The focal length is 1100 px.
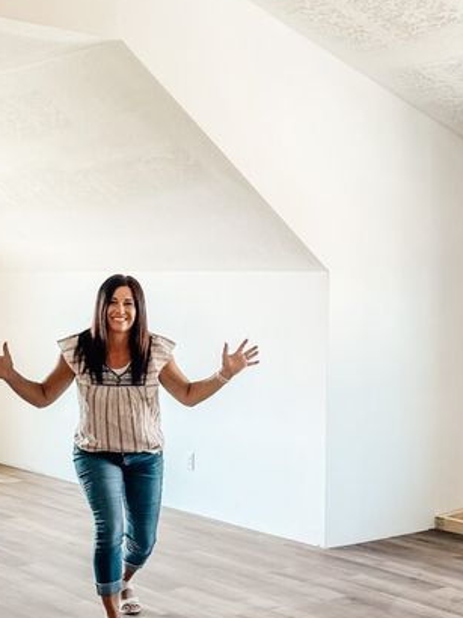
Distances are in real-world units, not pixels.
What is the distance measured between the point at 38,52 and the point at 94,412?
6.58ft

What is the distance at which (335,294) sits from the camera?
6.12 metres

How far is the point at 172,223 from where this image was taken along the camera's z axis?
6.56 meters

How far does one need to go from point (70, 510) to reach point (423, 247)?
9.41 feet

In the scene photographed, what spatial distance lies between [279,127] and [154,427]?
210 centimetres

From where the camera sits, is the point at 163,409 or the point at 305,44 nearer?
the point at 305,44

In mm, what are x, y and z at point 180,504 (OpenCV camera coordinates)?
(-341, 1302, 7246)

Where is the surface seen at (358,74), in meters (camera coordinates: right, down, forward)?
(0.71, -1.30, 6.18)

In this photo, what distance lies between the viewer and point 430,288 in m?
6.71

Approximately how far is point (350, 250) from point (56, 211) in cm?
215

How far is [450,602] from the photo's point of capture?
5195mm

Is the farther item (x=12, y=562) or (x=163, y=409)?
(x=163, y=409)

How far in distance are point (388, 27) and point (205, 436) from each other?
2.84m

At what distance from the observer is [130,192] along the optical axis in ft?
21.2

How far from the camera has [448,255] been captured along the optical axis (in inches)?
269

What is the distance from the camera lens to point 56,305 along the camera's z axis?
8428 mm

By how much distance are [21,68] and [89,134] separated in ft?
1.81

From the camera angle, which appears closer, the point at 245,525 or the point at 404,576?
the point at 404,576

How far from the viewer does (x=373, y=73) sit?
20.1ft

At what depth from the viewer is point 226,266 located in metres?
6.72

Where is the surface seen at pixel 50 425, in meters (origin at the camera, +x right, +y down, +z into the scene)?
(-1.42, 0.92, 8.57)
